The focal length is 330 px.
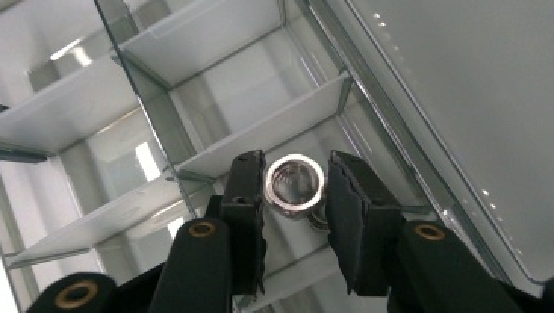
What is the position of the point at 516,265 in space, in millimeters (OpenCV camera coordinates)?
(88, 40, 125)

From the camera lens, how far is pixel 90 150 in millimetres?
151

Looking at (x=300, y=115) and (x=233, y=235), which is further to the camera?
(x=300, y=115)

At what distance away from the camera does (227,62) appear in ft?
0.489

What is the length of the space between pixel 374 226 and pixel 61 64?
168mm

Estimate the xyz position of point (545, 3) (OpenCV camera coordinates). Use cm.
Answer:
(10.7, -6.1, 13.5)

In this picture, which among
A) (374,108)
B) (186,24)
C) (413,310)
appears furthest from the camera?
(374,108)

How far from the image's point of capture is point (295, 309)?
13.2cm

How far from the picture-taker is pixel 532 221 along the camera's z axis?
0.413 feet

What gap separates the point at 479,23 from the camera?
13.7 cm

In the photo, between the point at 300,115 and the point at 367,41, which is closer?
the point at 300,115

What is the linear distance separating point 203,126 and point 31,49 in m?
0.092

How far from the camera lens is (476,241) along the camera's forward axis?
12.7cm

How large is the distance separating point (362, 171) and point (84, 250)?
124 millimetres

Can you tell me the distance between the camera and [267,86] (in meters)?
0.146

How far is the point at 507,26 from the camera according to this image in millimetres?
135

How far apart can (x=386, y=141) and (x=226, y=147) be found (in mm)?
70

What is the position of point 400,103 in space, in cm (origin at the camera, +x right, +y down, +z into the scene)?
(5.0, -2.2, 13.7)

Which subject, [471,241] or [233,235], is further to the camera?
[471,241]

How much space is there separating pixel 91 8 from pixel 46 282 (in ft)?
0.415

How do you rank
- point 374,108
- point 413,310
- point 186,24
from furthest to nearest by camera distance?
1. point 374,108
2. point 186,24
3. point 413,310

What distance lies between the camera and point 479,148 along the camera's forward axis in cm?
13.1

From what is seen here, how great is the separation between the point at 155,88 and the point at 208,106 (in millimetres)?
25
